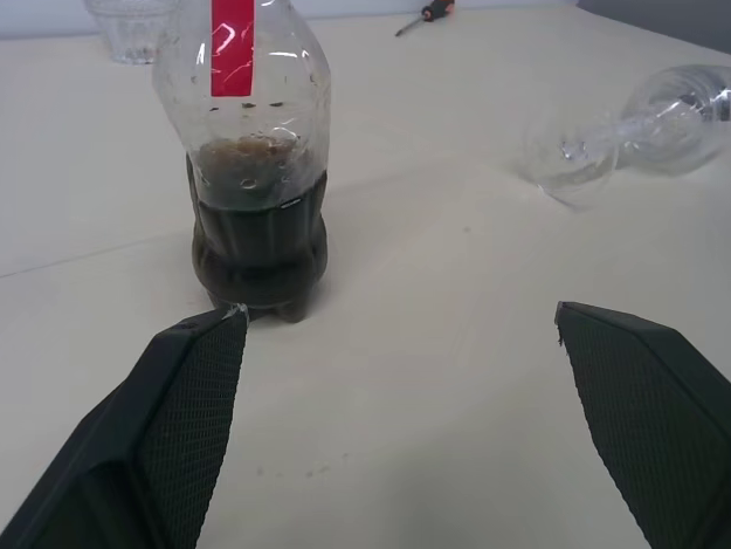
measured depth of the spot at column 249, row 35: 137 millimeters.
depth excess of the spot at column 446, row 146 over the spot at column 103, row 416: 272 millimeters.
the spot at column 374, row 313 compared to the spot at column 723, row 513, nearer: The spot at column 723, row 513.
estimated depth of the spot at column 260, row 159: 156 millimeters.
